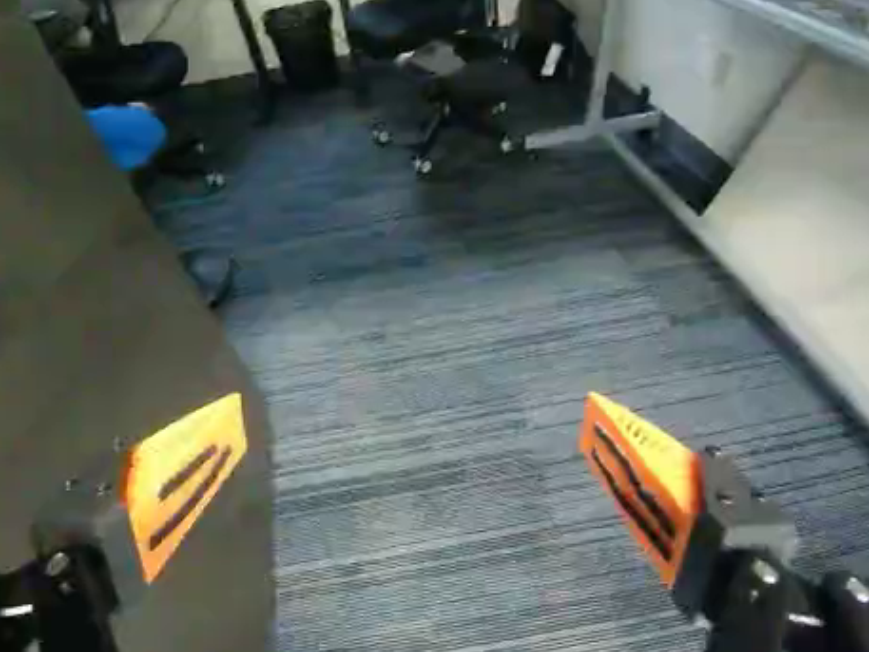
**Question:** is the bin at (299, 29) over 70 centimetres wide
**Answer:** Nope.

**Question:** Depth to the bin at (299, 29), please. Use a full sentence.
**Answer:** The camera is separated from the bin at (299, 29) by 2438 millimetres.

